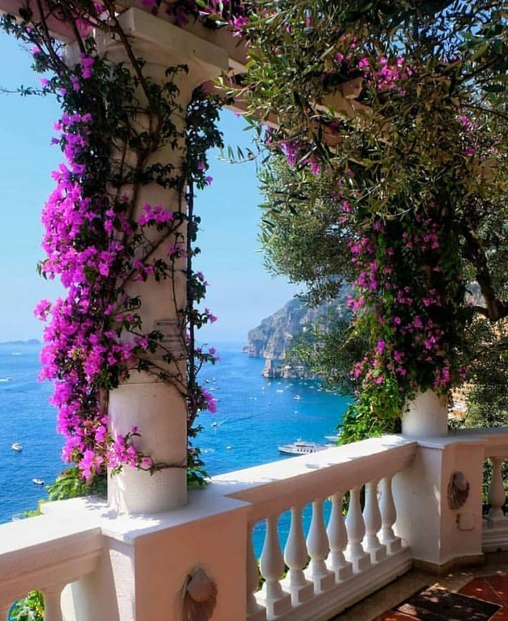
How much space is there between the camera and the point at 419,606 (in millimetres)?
2907

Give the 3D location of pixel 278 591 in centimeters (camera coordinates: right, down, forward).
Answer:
(11, 127, 256)

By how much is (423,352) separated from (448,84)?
1.96m

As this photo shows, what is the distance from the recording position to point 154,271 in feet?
6.34

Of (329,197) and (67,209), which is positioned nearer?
(67,209)

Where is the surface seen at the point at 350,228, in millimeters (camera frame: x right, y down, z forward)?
(913, -777, 5289)

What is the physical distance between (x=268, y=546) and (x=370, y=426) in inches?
54.9

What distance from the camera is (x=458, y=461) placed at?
3438 millimetres

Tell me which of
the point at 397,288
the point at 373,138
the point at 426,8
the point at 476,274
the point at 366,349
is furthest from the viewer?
the point at 366,349

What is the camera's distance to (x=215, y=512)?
203cm

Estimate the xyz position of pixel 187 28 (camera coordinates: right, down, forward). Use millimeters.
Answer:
(-246, -1049, 2058)

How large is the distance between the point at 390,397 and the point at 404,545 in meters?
0.87

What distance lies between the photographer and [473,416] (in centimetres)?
713

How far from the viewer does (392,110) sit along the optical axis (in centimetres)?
186

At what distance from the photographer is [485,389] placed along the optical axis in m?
6.45

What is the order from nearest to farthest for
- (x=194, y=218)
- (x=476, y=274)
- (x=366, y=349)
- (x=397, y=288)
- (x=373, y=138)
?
(x=373, y=138) < (x=194, y=218) < (x=397, y=288) < (x=476, y=274) < (x=366, y=349)

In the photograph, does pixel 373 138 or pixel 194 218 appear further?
pixel 194 218

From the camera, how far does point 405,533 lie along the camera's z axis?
11.2 ft

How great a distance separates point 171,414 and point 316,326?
4427 millimetres

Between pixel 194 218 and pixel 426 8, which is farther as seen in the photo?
pixel 194 218

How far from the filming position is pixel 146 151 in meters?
1.94

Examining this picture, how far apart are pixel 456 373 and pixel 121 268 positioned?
2.36 metres

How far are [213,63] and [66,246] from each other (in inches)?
35.2
